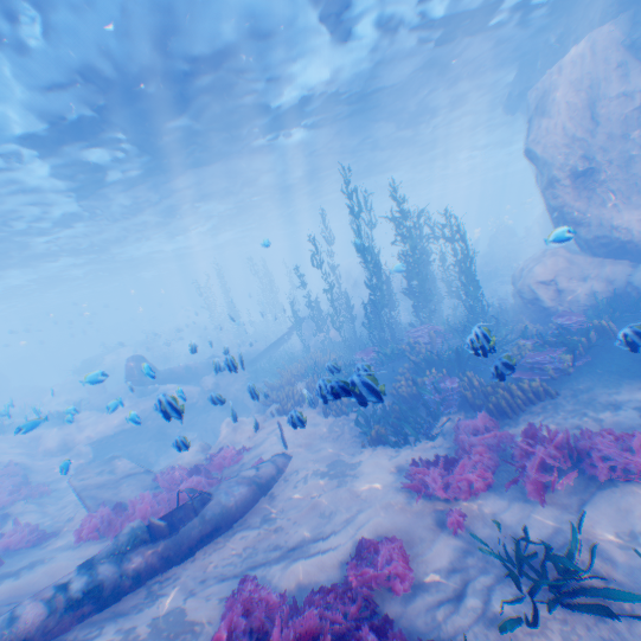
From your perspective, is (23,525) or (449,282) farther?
(449,282)

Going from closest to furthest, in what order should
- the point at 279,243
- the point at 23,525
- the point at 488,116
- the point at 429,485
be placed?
the point at 429,485 < the point at 23,525 < the point at 488,116 < the point at 279,243

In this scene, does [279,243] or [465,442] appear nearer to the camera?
[465,442]

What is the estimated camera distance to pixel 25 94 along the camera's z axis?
11.7 m

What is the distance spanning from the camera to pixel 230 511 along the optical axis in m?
8.79

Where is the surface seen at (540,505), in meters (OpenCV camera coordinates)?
(3.76, 3.16, 6.43)

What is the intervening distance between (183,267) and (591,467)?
2680 inches

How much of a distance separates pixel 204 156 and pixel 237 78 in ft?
23.6

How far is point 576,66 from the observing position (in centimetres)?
1423

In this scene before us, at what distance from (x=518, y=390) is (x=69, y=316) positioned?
64.7 metres

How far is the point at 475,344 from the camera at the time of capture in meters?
6.71

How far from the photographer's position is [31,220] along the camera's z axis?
22655 mm

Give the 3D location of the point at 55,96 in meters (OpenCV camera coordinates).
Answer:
(-8.50, -7.16, 12.21)

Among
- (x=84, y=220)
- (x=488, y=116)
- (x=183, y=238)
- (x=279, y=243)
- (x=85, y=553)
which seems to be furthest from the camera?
(x=279, y=243)

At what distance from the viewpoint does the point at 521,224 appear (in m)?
67.7

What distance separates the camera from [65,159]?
1646cm

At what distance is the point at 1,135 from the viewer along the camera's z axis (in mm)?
13451

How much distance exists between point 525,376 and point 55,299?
6921 cm

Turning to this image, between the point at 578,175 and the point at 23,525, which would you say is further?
the point at 578,175

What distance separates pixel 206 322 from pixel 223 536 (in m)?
48.8

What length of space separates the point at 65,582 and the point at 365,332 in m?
21.1

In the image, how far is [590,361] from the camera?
32.4 ft

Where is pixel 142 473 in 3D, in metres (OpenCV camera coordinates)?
(-5.79, 4.99, 12.30)
